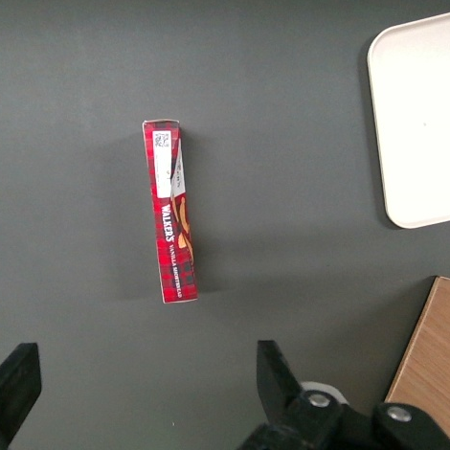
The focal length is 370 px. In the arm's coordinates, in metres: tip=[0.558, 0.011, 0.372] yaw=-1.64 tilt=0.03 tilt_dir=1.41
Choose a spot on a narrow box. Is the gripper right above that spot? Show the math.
Narrow box: at (172, 223)
Going straight down, the gripper lands at: (167, 232)
Gap right in the picture ≈ 0.006 m
Gap up in the picture ≈ 0.009 m
Picture right, in the arm's axes = (cos(yaw), sin(yaw)) = (cos(-1.64), sin(-1.64)) = (-0.069, -0.998)
Picture up, in the arm's axes = (-sin(yaw), cos(yaw)) = (0.998, -0.069)
Move = gap right · picture right + gap up · picture up = 0.006 · (-0.069, -0.998) + 0.009 · (0.998, -0.069) = (0.009, -0.007) m
Goal = tip + move = (0.558, 0.011) + (0.009, -0.007) = (0.567, 0.004) m
Length of the move = √(0.009² + (-0.007)²) = 0.011 m
Lined up (within 0.02 m)? 0.011 < 0.02, so yes
